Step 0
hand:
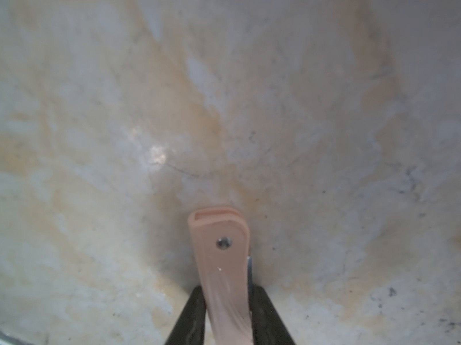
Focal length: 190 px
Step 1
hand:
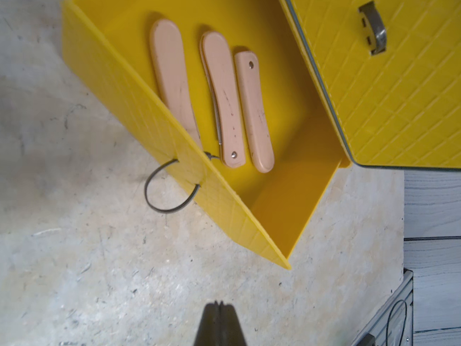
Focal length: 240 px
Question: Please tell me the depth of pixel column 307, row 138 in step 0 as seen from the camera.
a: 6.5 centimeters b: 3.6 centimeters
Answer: a

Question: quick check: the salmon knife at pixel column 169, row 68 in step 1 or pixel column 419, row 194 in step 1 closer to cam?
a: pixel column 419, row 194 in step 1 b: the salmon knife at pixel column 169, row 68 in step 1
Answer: b

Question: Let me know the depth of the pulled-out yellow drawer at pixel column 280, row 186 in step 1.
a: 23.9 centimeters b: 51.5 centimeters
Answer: a

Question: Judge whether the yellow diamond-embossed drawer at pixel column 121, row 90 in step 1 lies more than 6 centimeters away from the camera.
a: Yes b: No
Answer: a

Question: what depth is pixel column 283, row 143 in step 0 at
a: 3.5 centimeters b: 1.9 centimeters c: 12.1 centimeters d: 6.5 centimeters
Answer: d

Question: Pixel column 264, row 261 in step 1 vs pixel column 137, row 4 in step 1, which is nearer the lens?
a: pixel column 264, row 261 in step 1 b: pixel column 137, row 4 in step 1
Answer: b

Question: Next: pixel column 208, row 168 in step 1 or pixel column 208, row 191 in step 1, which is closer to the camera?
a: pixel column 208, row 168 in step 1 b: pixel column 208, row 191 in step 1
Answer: a

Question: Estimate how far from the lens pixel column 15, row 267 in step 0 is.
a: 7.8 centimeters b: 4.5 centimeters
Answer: a

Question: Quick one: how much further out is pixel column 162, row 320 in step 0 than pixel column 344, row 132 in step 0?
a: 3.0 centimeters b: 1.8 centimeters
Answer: a

